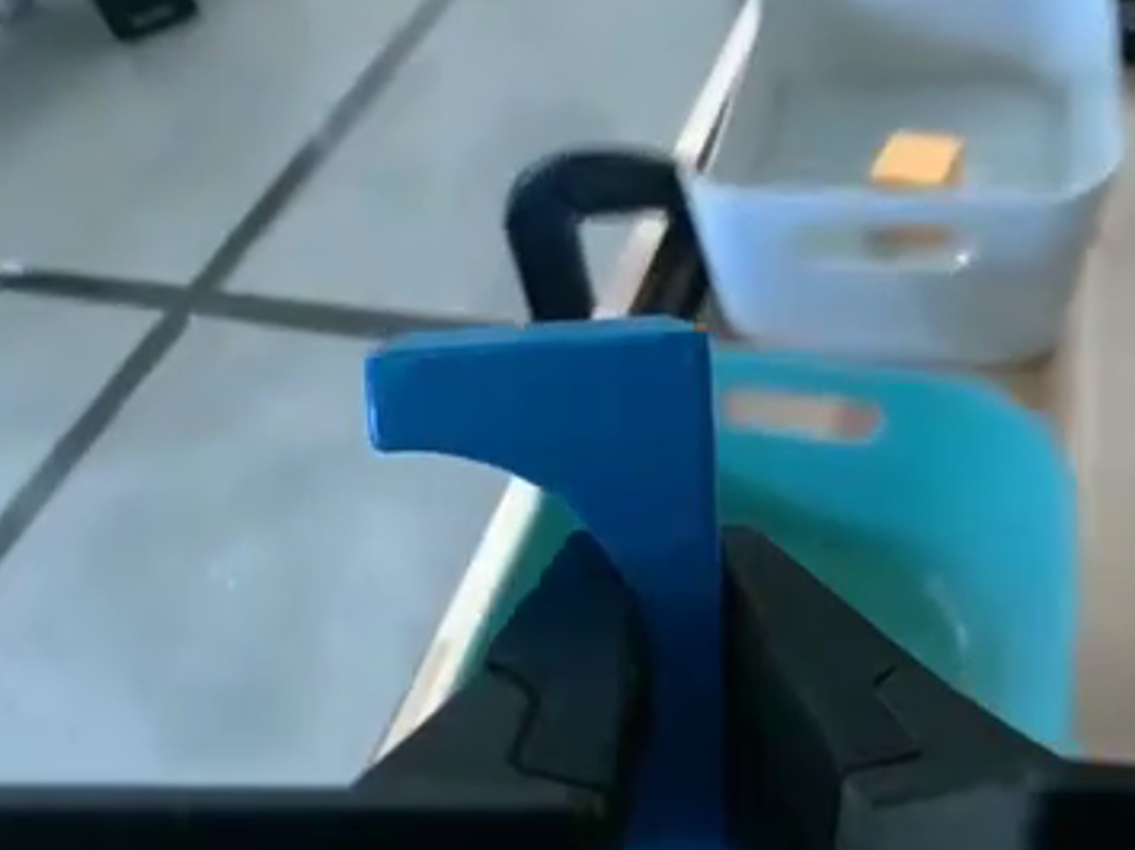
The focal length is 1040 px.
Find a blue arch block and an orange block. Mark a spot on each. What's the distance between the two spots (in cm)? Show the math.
Blue arch block: at (570, 407), depth ≈ 8.6 cm
Orange block: at (919, 161), depth ≈ 39.5 cm
Offset in the image plane ≈ 16.2 cm
Depth offset = 39.5 − 8.6 = 30.9 cm
Straight-line distance = √(offset in the image plane² + depth offset²) = √(16.2² + 30.9²) = 34.9 cm
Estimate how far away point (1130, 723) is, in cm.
27.6
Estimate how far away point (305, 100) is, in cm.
237.2
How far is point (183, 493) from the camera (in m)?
1.598
